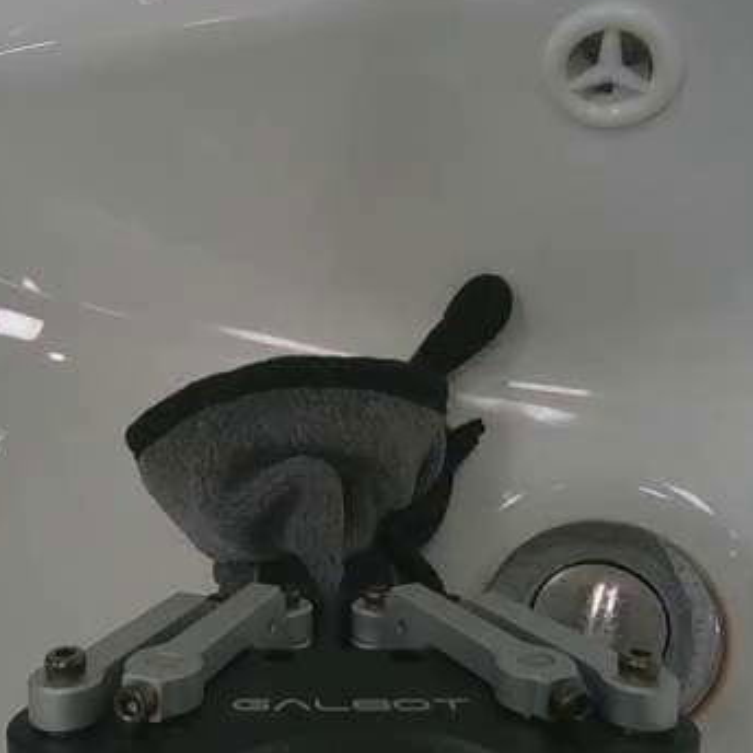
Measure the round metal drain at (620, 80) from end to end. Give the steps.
Real size ≈ 2.8 cm
Endpoints: (585, 8), (640, 120)
Size in pixels = √((640 - 585)² + (120 - 8)²) = 125 px
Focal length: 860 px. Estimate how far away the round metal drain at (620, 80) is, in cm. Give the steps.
Distance from the camera = focal length · real size / size in pixels = 860 · 2.8 / 125 = 19.3 cm
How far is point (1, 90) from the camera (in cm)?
26.4
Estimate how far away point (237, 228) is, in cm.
26.4
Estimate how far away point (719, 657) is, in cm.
20.7
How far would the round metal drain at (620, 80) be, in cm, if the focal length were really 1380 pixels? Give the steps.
Distance from the camera = focal length · real size / size in pixels = 1380 · 2.8 / 125 = 30.9 cm
